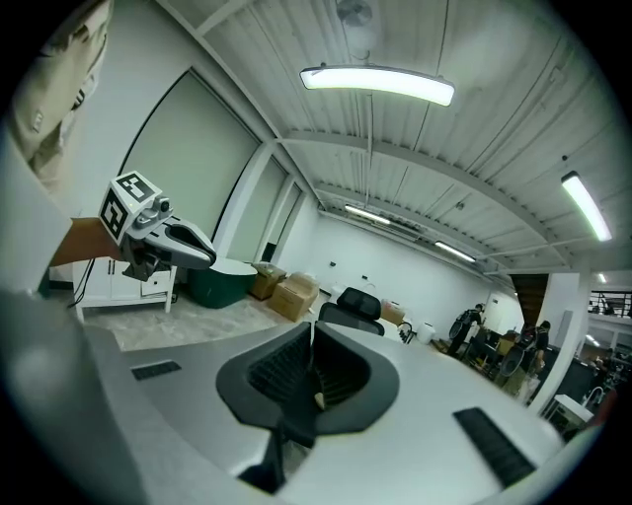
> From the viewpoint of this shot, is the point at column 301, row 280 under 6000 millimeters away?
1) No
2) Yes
2) Yes
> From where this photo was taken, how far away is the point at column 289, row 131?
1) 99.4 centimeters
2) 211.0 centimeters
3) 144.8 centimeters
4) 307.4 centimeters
2) 211.0 centimeters
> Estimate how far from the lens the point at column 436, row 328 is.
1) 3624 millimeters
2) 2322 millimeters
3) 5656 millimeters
1) 3624 millimeters
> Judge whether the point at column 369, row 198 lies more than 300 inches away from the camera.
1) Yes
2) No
2) No
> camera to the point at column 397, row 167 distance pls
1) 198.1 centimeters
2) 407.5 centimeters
1) 198.1 centimeters
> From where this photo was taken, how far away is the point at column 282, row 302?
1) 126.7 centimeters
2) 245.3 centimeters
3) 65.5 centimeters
2) 245.3 centimeters
